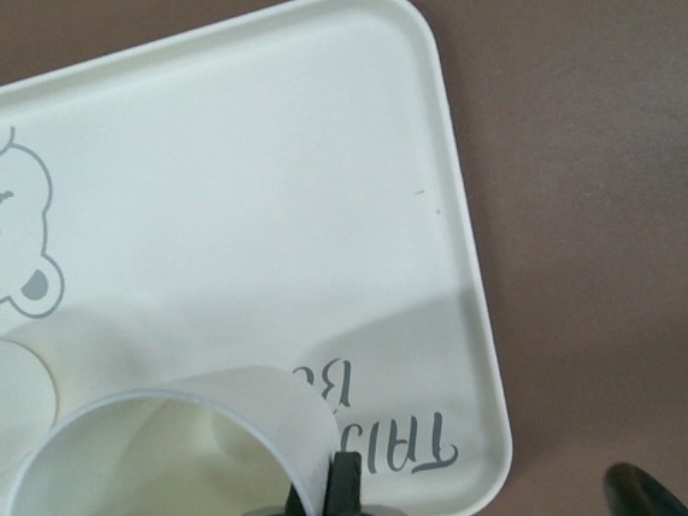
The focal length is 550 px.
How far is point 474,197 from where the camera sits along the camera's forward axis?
0.745 feet

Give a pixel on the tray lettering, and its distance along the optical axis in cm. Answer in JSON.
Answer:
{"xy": [397, 438], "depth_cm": 23.2}

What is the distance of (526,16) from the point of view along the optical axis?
221mm

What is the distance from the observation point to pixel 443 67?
0.747ft

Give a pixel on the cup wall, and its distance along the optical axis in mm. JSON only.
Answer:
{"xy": [163, 478], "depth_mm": 183}

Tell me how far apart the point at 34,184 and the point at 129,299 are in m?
0.071

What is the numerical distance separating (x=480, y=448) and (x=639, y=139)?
0.141m

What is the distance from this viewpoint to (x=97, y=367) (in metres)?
0.259

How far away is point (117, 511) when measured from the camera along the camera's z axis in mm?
163

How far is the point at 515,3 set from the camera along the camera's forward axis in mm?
221

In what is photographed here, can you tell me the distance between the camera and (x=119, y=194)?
10.00 inches

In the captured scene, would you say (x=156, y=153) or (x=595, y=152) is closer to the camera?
(x=595, y=152)

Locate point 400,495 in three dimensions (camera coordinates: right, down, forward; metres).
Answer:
(0.025, 0.103, 0.232)

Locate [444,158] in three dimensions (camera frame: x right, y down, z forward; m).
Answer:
(0.041, -0.041, 0.224)

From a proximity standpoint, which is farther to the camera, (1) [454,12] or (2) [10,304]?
(2) [10,304]

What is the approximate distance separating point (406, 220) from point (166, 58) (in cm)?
12.6

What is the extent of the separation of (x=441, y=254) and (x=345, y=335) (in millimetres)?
54

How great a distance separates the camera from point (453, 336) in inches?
8.92

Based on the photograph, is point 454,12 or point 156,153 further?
point 156,153
